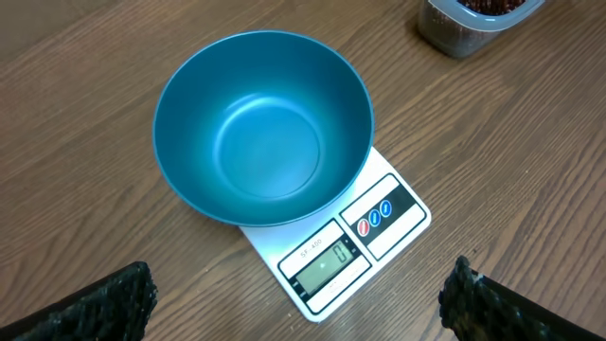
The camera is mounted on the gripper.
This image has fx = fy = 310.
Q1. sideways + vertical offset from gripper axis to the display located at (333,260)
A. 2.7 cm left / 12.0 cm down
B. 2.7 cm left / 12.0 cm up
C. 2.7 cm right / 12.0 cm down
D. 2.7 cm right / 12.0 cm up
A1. C

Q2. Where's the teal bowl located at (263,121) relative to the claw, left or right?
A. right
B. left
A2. B

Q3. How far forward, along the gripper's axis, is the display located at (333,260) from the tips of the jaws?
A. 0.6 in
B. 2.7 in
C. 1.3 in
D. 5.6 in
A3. D

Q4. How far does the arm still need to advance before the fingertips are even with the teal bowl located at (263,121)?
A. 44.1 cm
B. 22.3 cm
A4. B

